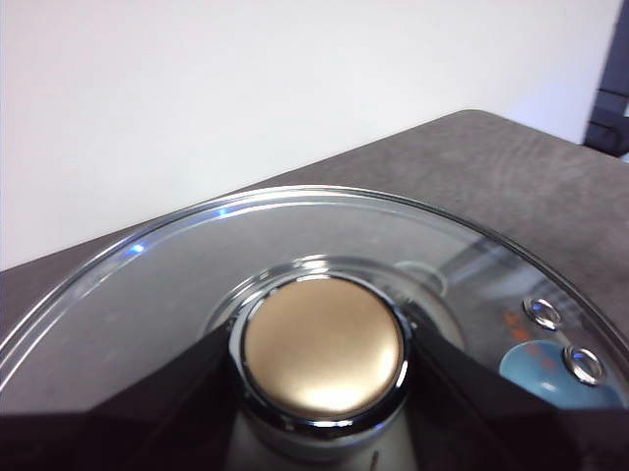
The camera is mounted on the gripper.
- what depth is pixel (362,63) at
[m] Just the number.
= 0.885
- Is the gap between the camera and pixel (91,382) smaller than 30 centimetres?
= yep
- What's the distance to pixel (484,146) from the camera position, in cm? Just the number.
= 96.2
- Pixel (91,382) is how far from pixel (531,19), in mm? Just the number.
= 1242
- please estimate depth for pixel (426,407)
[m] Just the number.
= 0.100
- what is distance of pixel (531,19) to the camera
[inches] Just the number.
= 42.5
